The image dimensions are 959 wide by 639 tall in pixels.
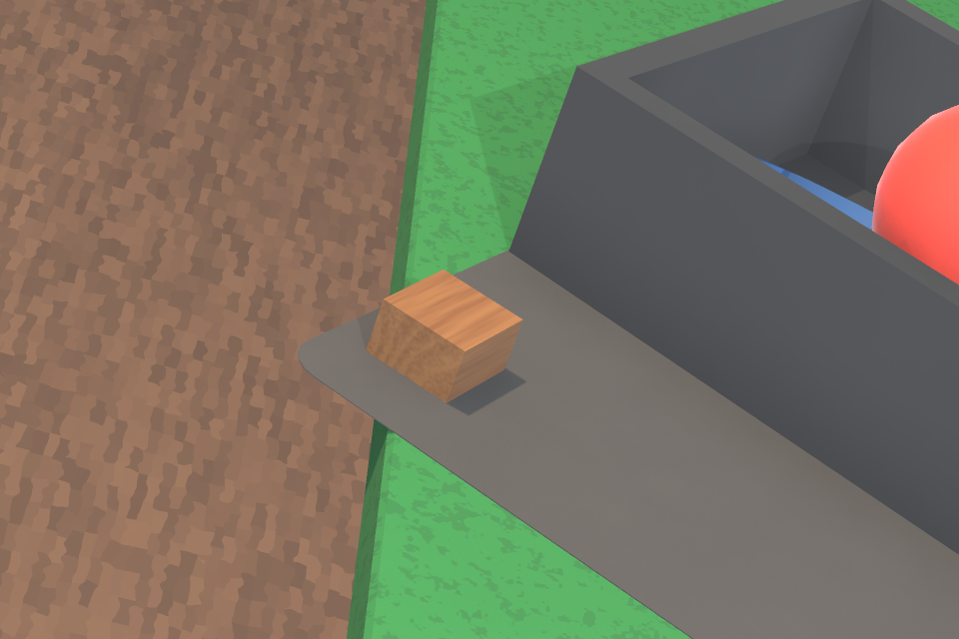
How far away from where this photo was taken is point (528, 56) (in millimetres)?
1092

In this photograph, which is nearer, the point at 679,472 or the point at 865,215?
the point at 679,472

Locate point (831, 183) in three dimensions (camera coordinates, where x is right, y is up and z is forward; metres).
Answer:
(0.139, 0.054, 1.071)

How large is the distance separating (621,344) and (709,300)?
1.39 inches

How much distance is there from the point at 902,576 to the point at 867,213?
216 mm

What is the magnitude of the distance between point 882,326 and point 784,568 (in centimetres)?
8.8

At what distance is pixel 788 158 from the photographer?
107.4 centimetres

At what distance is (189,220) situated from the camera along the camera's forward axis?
215.9 centimetres

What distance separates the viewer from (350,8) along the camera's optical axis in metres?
2.581

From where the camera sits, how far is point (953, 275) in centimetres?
86.6

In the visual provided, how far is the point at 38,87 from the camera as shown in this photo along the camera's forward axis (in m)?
2.265

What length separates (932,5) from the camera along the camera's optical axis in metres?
1.277

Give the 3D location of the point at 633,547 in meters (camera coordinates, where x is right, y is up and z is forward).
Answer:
(0.046, -0.069, 0.819)

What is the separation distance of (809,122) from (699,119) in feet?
0.329

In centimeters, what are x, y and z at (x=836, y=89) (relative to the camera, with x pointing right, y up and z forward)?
(14.1, 9.1, 107.2)

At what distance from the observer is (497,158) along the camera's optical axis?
3.307ft

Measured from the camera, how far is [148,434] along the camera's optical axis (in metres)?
1.895

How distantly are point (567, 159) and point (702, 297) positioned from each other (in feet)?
0.221

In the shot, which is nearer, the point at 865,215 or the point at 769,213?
the point at 769,213

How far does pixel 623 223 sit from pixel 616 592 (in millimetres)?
165

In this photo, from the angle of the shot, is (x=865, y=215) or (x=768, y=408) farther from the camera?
(x=865, y=215)
